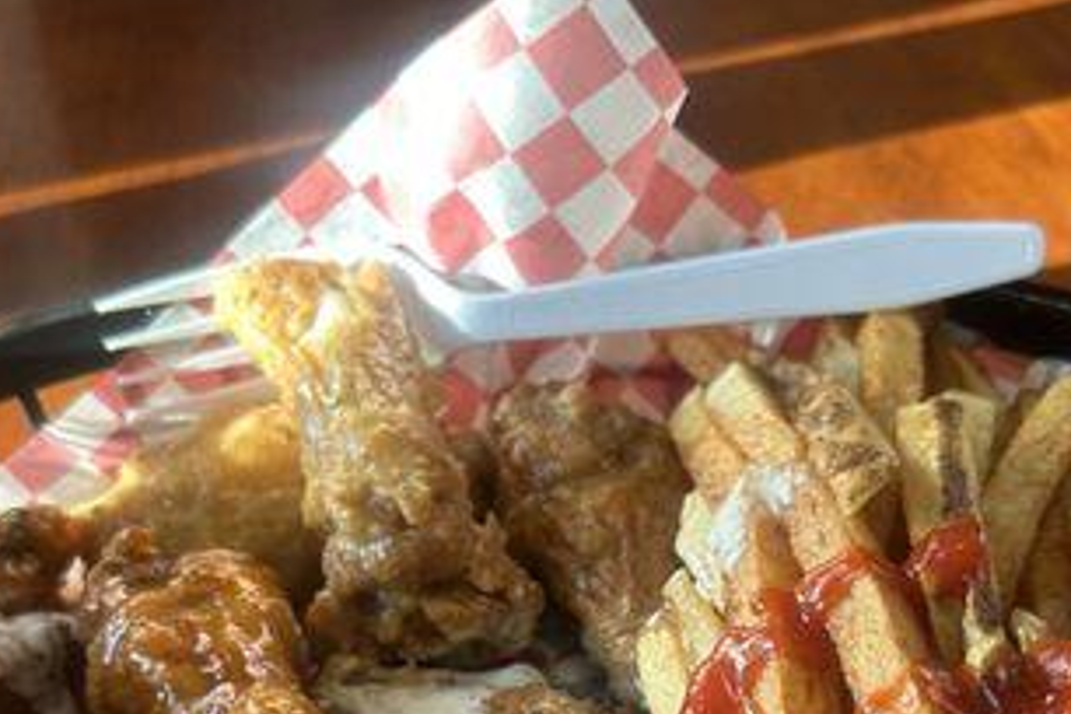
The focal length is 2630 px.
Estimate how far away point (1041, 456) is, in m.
0.38
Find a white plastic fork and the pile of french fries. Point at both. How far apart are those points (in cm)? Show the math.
White plastic fork: at (670, 285), depth: about 41.8 cm
Pile of french fries: at (1016, 600), depth: about 36.8 cm
Offset in the image plane: about 6.9 cm
Depth offset = 41.8 - 36.8 = 5.0 cm
Distance = sqrt(offset in the image plane^2 + depth offset^2) = sqrt(6.9^2 + 5.0^2) = 8.5 cm
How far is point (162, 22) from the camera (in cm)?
67.3
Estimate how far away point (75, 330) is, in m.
0.45
